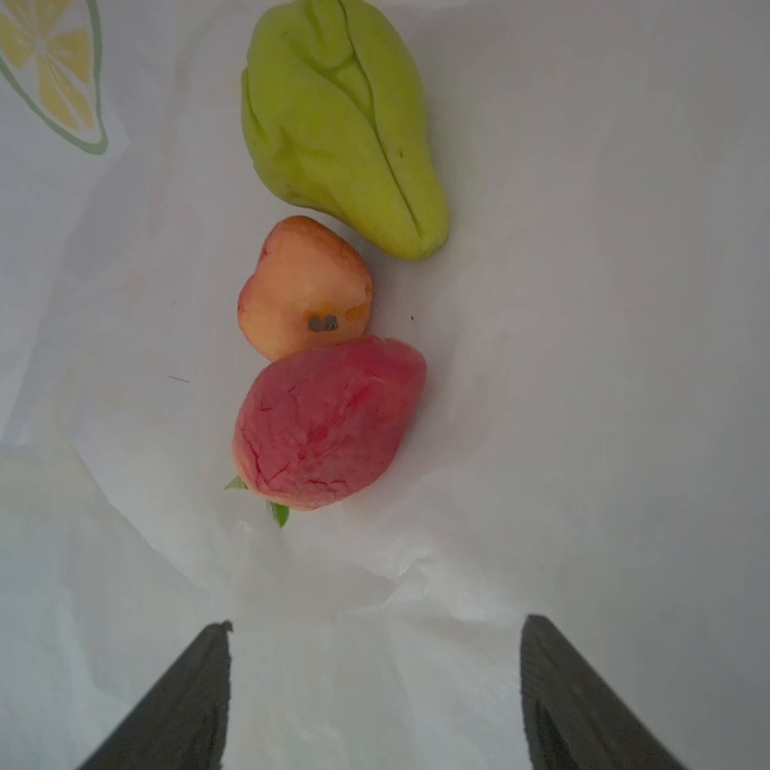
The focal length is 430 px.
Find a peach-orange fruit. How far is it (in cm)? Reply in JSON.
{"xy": [304, 286], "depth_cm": 15.2}
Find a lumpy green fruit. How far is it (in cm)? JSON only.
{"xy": [341, 127], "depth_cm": 14.3}
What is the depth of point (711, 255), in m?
0.109
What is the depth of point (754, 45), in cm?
10.7
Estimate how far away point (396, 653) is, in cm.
15.1
